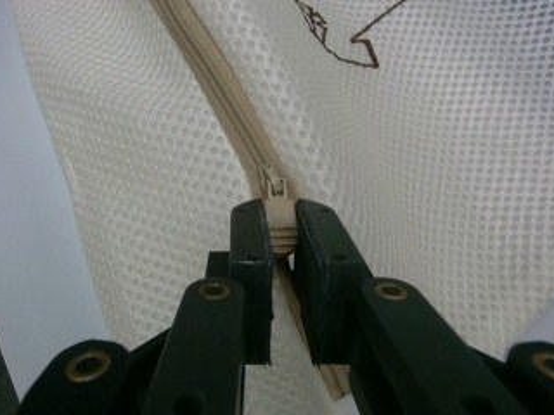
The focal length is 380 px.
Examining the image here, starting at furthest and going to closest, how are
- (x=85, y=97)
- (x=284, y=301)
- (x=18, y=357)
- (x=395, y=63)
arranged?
(x=395, y=63), (x=18, y=357), (x=85, y=97), (x=284, y=301)

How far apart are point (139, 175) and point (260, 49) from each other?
0.051 meters

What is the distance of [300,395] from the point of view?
0.095 m

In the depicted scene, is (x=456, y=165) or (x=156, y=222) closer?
(x=156, y=222)

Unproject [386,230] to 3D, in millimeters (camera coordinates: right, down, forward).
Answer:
(43, 9, 151)

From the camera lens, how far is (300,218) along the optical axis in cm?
9.1

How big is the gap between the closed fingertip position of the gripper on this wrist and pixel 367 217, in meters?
0.035

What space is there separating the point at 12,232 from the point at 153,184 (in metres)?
0.106

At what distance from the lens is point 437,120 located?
17.6 centimetres

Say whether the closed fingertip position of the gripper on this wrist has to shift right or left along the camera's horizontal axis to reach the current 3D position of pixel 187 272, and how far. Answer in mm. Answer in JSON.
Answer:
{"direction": "left", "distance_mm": 24}

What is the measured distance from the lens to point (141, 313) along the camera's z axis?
0.105m

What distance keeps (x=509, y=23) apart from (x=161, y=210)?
0.583ft

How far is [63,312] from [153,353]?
0.405ft

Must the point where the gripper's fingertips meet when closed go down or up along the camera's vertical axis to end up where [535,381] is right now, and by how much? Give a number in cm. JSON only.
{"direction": "down", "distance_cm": 1.8}

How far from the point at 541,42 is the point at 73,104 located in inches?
7.79

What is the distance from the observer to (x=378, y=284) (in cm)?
7.2

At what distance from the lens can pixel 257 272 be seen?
0.074 m

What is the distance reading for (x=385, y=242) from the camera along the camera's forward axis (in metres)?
0.141

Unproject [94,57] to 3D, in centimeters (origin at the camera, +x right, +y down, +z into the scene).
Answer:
(-6.8, -5.6, 13.5)

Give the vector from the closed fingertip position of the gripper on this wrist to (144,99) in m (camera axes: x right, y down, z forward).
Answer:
(-0.042, -0.041, 0.004)

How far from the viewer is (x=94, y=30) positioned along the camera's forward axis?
0.142 m

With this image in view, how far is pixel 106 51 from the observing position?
135 millimetres

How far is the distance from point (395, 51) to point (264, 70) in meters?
0.106

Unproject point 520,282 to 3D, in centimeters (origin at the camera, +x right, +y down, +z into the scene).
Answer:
(9.5, 3.0, 15.5)

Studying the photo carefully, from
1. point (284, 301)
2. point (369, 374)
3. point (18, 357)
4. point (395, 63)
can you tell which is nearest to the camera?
point (369, 374)

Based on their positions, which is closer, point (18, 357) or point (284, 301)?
point (284, 301)
